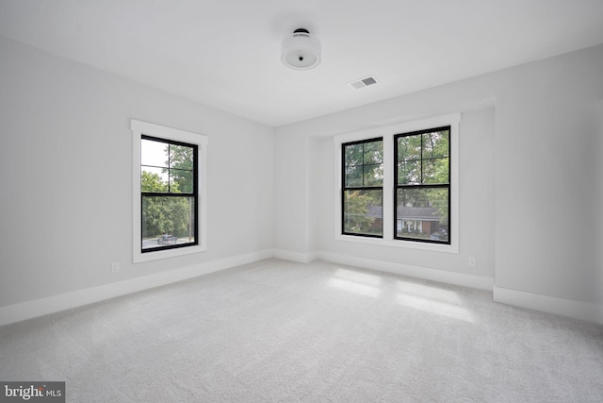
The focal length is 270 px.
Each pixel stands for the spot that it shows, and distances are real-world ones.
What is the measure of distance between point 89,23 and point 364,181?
405cm

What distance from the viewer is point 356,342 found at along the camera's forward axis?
2.29 meters

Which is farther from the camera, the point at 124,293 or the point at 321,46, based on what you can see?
the point at 124,293

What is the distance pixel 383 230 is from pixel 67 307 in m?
4.24

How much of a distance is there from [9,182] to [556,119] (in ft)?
18.0

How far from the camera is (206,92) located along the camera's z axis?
3836 millimetres

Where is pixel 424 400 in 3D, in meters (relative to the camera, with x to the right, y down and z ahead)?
(0.74, 1.19, 1.63)

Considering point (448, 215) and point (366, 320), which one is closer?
point (366, 320)

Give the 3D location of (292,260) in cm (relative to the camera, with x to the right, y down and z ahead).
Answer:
(-17, 113, 525)

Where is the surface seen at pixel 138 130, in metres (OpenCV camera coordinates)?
(-2.10, -0.91, 3.50)

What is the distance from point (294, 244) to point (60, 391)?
12.6 ft

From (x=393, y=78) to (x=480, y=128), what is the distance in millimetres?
1382

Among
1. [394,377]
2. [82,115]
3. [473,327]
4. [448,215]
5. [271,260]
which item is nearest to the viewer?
[394,377]

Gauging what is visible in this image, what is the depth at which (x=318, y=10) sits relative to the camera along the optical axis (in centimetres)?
221

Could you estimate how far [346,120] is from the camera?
15.0 feet

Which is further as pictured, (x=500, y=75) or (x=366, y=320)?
(x=500, y=75)

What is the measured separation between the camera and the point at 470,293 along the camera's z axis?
3.43 metres

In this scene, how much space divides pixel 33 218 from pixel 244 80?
270cm

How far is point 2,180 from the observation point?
8.38 feet

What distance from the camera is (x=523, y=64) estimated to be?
3.04m

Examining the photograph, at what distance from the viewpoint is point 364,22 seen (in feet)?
7.71

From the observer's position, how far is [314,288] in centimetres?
364

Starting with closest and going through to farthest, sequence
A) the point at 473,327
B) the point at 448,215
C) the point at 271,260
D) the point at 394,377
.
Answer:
the point at 394,377
the point at 473,327
the point at 448,215
the point at 271,260
